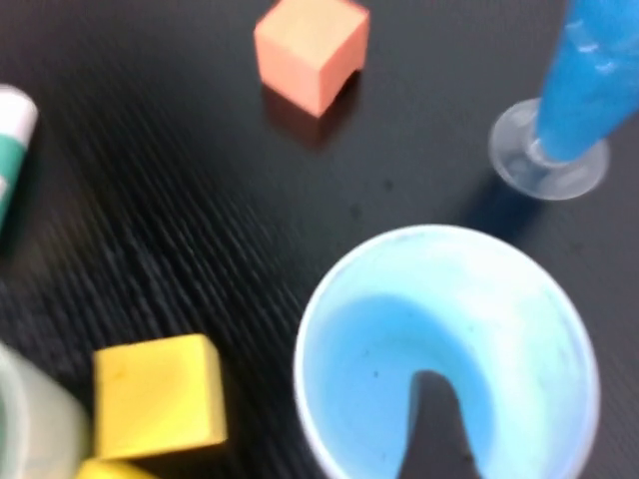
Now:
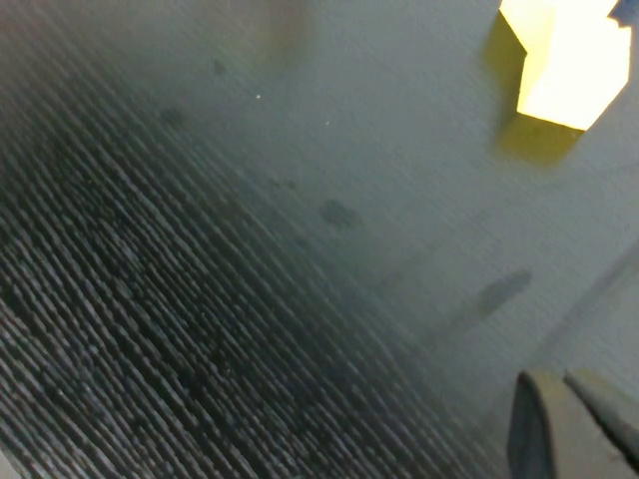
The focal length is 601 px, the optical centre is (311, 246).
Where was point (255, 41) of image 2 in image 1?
out of view
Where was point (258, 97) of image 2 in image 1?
out of view
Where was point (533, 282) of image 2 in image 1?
out of view
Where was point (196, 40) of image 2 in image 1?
out of view
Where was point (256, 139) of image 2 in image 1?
out of view
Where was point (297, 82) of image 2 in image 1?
out of view
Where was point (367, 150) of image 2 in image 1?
out of view
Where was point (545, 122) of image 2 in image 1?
out of view
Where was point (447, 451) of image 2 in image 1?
out of view
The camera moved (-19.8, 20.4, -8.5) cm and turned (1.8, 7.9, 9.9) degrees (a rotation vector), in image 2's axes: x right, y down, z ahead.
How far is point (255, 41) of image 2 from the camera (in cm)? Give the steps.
Same point in image 1: out of view, so can't triangulate
Depth by eye ≈ 29.8 cm
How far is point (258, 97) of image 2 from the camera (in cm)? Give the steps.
Same point in image 1: out of view, so can't triangulate
Depth by eye ≈ 27.9 cm
